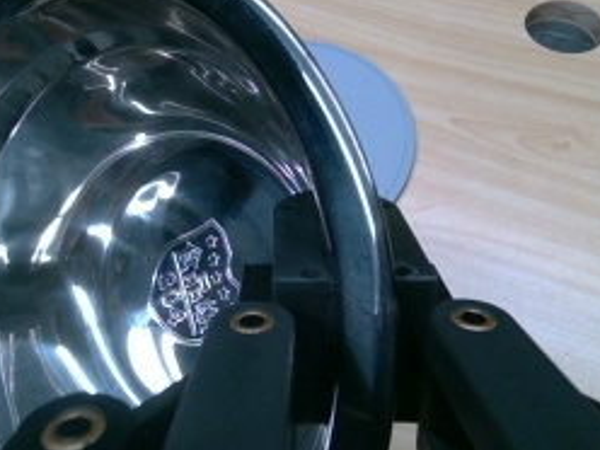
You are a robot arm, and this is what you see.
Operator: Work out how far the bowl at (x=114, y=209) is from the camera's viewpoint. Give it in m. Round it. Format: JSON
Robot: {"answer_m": 0.17}
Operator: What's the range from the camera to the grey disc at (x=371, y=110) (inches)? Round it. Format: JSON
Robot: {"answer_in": 12}
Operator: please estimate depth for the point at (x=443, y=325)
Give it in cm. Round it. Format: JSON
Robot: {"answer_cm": 7}
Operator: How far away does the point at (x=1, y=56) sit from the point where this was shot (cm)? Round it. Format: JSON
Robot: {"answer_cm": 14}
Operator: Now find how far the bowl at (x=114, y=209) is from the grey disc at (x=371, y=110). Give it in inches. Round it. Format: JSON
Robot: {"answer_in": 7}
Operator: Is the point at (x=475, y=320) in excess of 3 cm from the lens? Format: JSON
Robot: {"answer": true}
